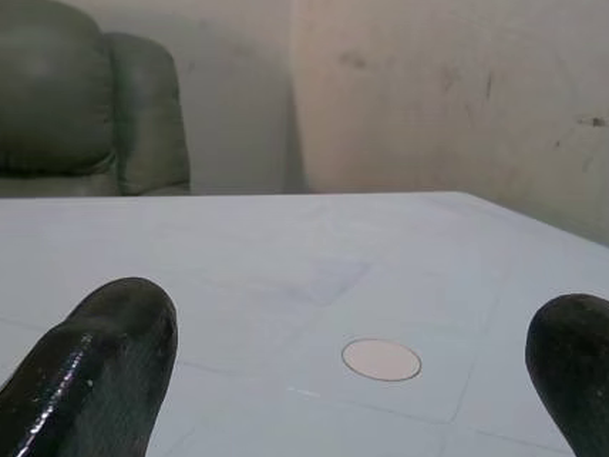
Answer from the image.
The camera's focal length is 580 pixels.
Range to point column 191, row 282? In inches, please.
18.5 inches.
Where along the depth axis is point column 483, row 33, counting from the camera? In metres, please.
1.075 metres.
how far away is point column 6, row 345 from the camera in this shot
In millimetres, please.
350 millimetres.
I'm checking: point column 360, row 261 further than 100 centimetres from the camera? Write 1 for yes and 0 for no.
0
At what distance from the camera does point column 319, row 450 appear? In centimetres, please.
27.7 centimetres.
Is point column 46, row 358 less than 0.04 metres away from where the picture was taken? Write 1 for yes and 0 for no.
0
